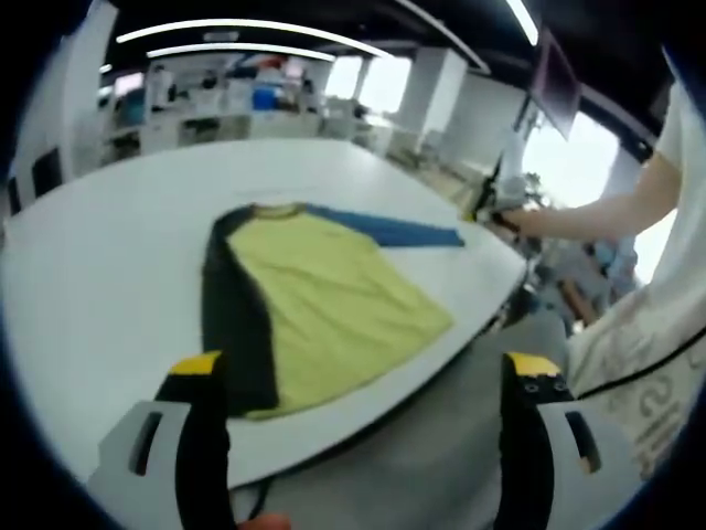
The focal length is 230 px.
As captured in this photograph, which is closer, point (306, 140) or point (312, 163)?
point (312, 163)

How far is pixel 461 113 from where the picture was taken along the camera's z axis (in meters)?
4.273

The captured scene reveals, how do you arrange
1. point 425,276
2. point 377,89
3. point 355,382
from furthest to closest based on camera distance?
1. point 377,89
2. point 425,276
3. point 355,382

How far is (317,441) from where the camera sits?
19.7 centimetres

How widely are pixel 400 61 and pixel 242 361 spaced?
708.5cm

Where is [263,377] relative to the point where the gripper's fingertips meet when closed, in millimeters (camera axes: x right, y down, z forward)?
(-113, 88, 107)

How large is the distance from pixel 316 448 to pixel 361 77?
8006 mm

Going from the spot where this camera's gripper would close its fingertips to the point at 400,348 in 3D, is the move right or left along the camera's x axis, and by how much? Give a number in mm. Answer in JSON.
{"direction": "right", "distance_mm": 59}

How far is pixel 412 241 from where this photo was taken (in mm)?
566

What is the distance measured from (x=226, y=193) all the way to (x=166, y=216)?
0.181 meters

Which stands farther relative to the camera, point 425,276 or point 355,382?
point 425,276

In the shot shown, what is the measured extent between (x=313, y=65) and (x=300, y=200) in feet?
30.538

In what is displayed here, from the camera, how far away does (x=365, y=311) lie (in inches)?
14.20

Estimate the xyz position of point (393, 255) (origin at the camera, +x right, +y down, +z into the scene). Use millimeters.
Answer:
(66, -6, 502)

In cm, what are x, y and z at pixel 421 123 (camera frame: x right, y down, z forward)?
(114.1, -259.7, 387.9)

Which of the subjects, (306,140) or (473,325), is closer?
(473,325)

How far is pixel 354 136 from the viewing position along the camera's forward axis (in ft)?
7.697

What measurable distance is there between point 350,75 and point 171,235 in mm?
8172

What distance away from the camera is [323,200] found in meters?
0.621

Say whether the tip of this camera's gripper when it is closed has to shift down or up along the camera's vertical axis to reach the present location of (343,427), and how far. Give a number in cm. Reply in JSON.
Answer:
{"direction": "down", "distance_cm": 14.3}

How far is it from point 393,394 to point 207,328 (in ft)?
0.853

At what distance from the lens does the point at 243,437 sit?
173 millimetres

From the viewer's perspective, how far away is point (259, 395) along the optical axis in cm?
21.0

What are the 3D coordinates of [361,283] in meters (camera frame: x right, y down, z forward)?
(-0.002, 0.043, 0.407)

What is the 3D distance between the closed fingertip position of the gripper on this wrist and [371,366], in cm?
19.2

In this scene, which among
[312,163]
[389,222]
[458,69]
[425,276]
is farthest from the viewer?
[458,69]

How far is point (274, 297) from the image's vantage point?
33.0cm
